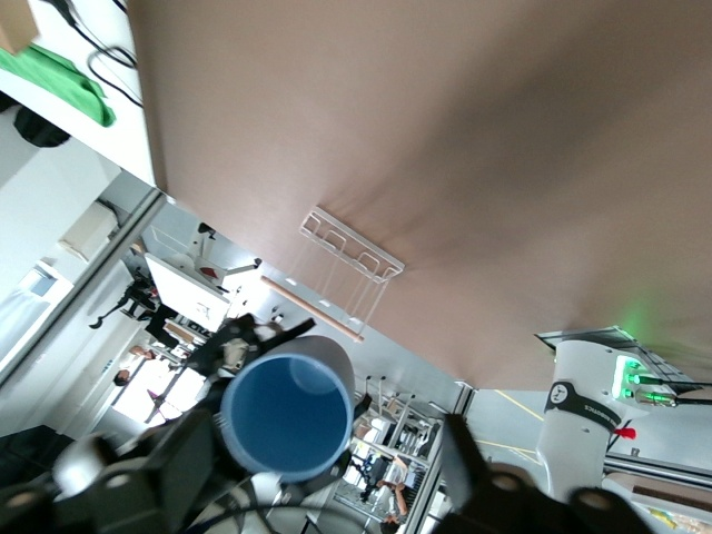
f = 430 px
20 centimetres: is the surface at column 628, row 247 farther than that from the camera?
Yep.
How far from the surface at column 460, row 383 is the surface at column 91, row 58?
130.8 centimetres.
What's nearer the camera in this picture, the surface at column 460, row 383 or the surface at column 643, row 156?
The surface at column 643, row 156.
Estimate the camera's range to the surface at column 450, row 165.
58.3 centimetres.
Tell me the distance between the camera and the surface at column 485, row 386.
136.0 centimetres.
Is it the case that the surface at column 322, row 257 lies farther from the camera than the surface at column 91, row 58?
Yep.
